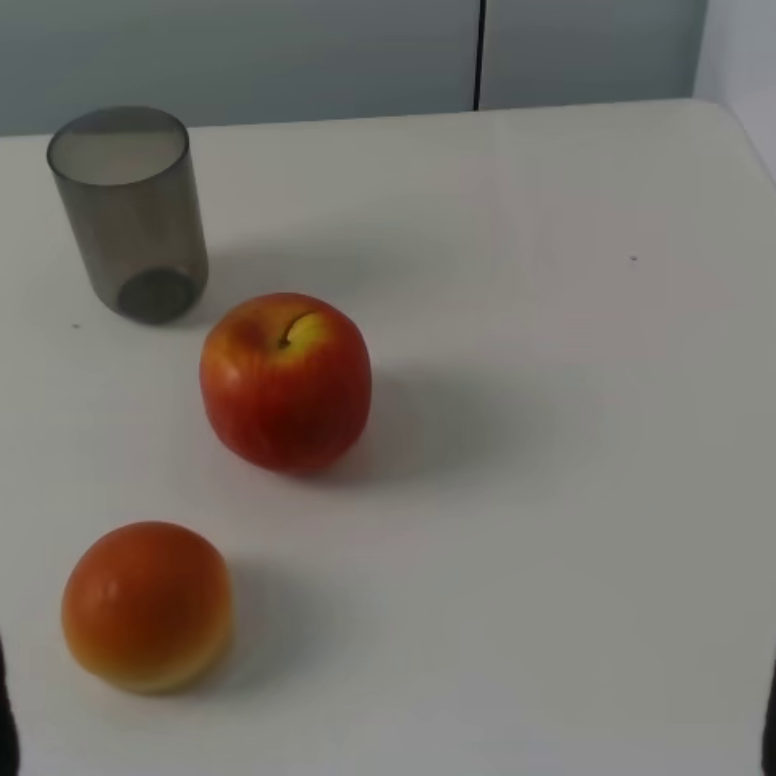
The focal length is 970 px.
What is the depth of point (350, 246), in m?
0.567
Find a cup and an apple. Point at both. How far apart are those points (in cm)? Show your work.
Cup: pixel (120, 160), depth: about 50.7 cm
Apple: pixel (285, 362), depth: about 41.3 cm
Offset across the image: about 14.1 cm
Depth offset = 50.7 - 41.3 = 9.4 cm
Distance = sqrt(offset across the image^2 + depth offset^2) = sqrt(14.1^2 + 9.4^2) = 16.9 cm
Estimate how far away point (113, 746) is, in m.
0.375
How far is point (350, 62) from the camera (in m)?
0.762
